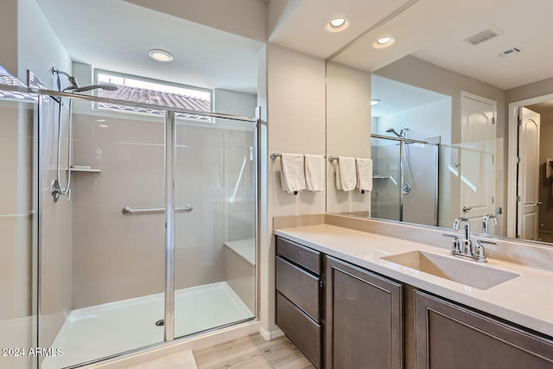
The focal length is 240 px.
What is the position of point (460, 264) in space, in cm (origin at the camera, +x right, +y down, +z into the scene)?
(90, 39, 120)

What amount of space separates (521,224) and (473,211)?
0.69ft

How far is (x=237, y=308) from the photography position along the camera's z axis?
2.32 m

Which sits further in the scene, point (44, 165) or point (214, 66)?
point (214, 66)

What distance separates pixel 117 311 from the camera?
7.80ft

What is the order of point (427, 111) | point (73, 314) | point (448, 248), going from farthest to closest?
point (73, 314) → point (427, 111) → point (448, 248)

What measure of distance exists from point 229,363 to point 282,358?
1.24 feet

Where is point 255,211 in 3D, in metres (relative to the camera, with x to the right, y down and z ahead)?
(-0.19, 0.24, 2.17)

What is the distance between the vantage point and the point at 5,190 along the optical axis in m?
1.32

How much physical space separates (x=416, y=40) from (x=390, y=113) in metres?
0.52

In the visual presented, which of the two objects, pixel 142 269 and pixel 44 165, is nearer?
pixel 44 165

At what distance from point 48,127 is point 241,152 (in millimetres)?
1484

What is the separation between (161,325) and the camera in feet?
6.95

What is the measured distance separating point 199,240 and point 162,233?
1.31 feet

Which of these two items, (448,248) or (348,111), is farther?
(348,111)

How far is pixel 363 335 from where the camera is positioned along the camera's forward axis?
1.20 meters

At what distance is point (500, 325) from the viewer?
744 millimetres

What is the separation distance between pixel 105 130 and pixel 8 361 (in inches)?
73.0

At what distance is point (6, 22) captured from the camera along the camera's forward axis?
4.26 ft

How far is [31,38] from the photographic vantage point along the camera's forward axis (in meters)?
1.50

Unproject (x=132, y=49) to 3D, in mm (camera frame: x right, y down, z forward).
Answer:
(-1250, -1171, 2125)

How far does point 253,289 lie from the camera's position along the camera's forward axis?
7.20ft

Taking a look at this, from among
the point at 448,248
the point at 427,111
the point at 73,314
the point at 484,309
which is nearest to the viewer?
the point at 484,309
